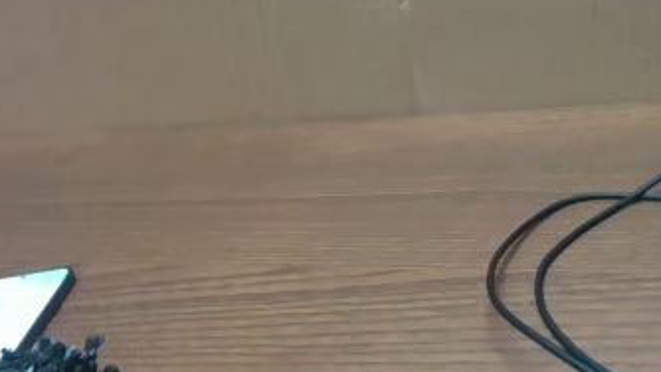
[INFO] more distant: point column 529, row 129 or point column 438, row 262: Point column 529, row 129.
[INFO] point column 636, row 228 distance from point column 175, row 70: 50 centimetres.
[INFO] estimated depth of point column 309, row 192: 54 centimetres.
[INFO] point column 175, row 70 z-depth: 71 centimetres.
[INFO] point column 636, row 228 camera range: 40 centimetres.
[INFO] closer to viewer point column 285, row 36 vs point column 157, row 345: Point column 157, row 345.
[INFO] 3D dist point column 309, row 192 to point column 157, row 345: 18 centimetres.
